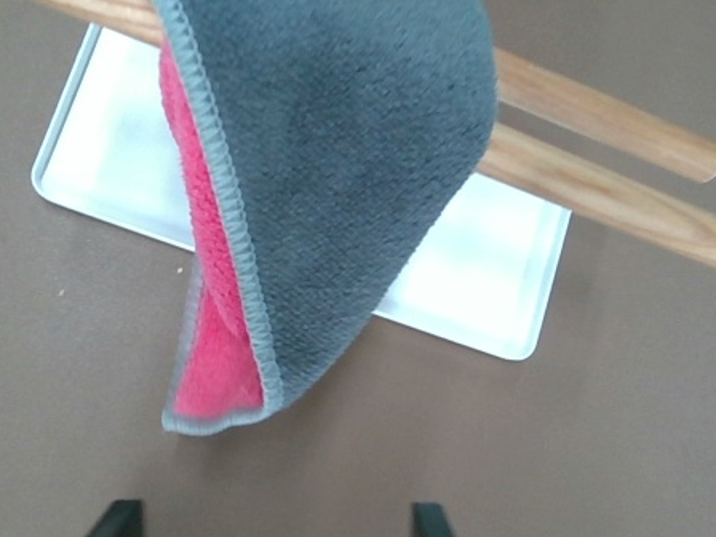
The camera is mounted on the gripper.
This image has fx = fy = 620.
Where along the depth axis is the towel at pixel (330, 127), counting from the camera?
5.2 inches.
Guess how far the rods at pixel (617, 136) is from the lens.
8.6 inches.
What's the 3D distance point (462, 248) to the rods at pixel (617, 136)?
4.0 inches.
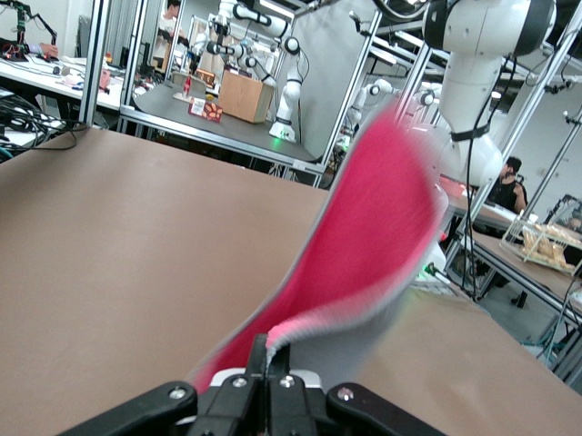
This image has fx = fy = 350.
Where along the depth axis is point (252, 153), counting from the camera?
87.8 inches.
Guess how far point (160, 121) is from the lens.
81.0 inches.
What's the 3D distance point (548, 279) to the cloth at pixel (373, 228)?
72.6 inches.
